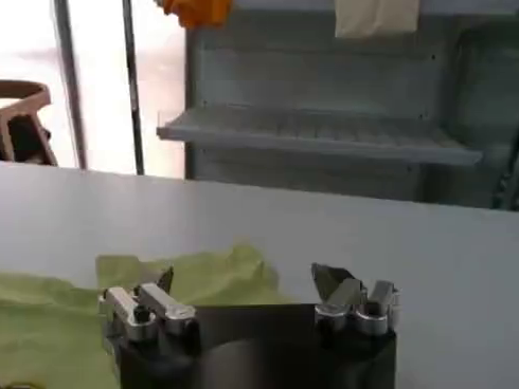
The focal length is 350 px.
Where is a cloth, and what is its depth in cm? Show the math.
Position in the image: (368, 18)
Edge pixels: (336, 19), (417, 19)
Size in the image = 417 - 336 = 81 px
Real size ≈ 19.1 cm
Distance from the camera = focal length * real size / size in the image = 350 * 19.1 / 81 = 82.5 cm
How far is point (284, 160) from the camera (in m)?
1.37
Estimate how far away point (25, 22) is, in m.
1.69
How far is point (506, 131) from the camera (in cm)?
84.1
